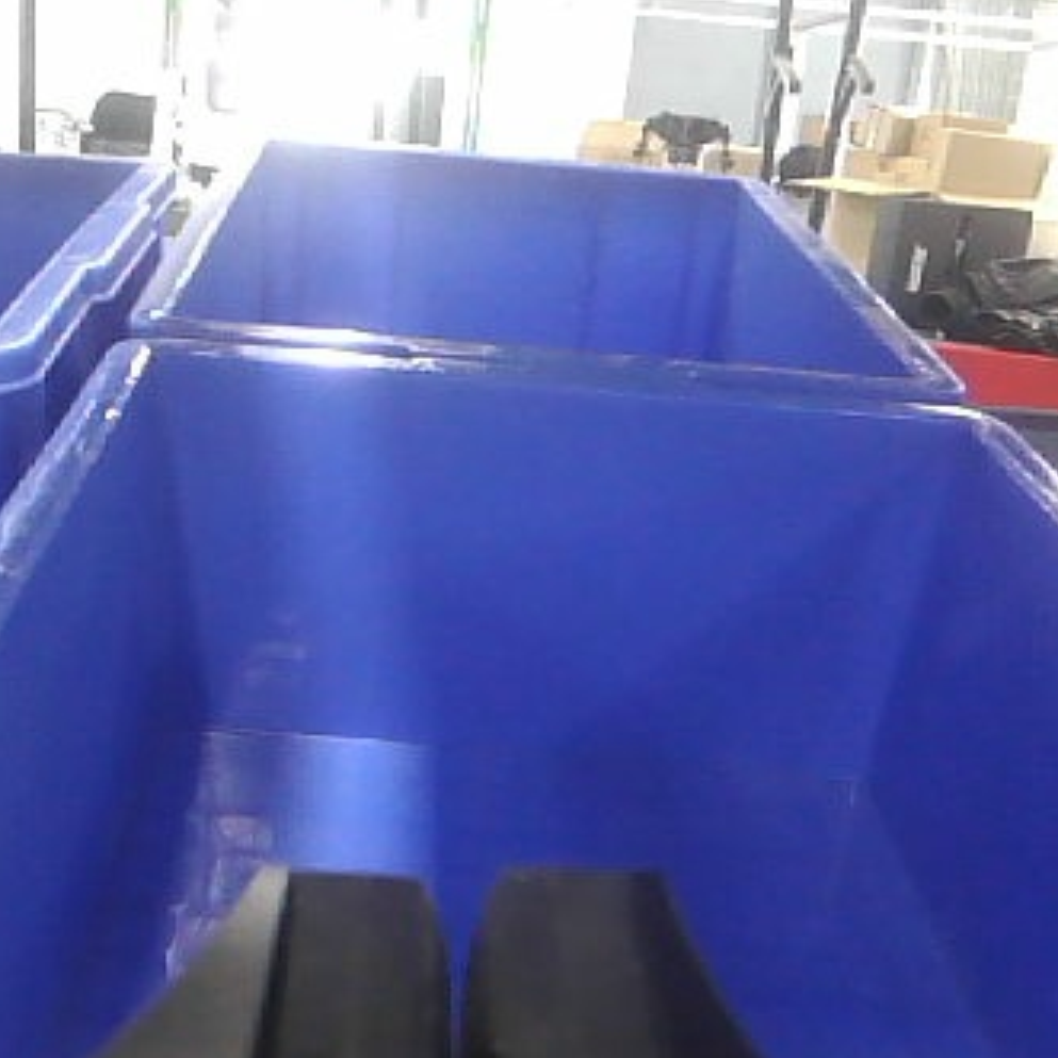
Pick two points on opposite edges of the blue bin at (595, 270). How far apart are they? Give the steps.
True size ~ 34.0 cm
Endpoints: (194, 233), (872, 296)
Apparent size = sqrt((872 - 194)**2 + (296 - 233)**2) = 681 px
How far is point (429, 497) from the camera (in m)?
0.64
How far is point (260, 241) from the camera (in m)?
1.01
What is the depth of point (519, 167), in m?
1.04
